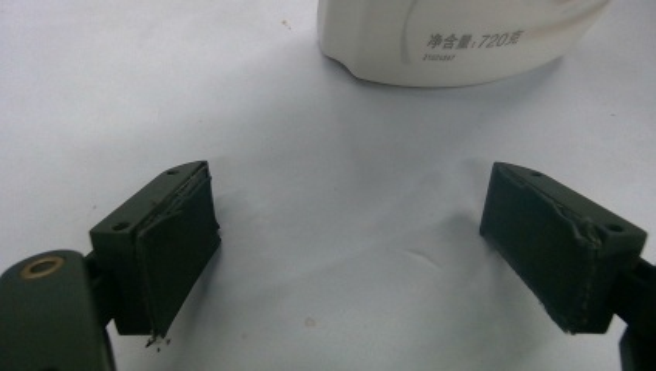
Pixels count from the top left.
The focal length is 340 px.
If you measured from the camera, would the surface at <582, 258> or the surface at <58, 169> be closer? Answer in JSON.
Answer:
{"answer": "surface at <582, 258>"}
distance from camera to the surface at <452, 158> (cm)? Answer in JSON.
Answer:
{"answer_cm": 11.2}
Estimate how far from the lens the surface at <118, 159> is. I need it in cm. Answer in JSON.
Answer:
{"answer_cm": 11.0}
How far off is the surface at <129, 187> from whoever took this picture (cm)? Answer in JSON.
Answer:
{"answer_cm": 10.6}
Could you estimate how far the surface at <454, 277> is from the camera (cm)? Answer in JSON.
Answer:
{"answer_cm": 9.6}
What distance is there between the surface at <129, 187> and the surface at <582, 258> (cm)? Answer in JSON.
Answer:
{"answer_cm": 11.9}
